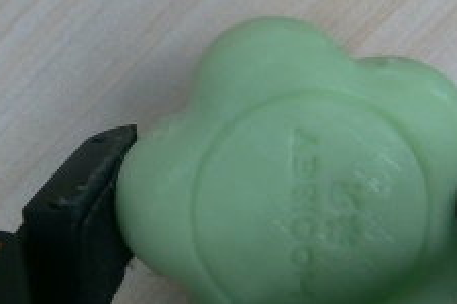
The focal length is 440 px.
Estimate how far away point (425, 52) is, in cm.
12.5
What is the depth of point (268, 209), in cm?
7.1
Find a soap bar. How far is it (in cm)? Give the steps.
Position in the image: (288, 188)
Edges: (119, 187), (453, 205)
Apparent size = √((453 - 119)² + (205 - 187)²) = 334 px
Actual size ≈ 5.8 cm
Depth = focal length · actual size / apparent size = 440 · 5.8 / 334 = 7.6 cm
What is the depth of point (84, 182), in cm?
7.3
